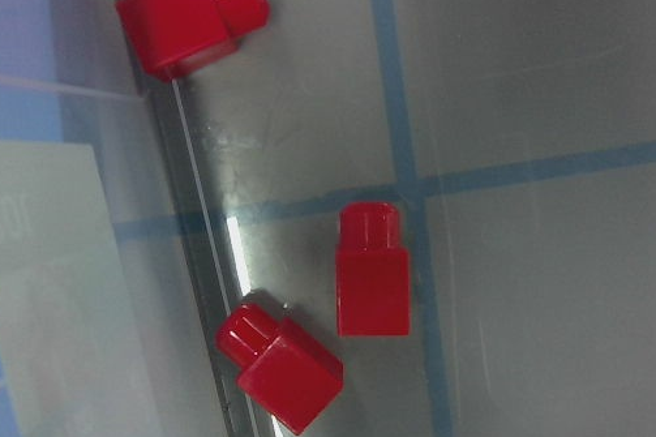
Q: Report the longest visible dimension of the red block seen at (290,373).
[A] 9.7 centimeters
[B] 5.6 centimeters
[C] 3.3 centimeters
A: [B] 5.6 centimeters
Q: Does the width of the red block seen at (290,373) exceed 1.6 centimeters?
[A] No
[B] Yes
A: [B] Yes
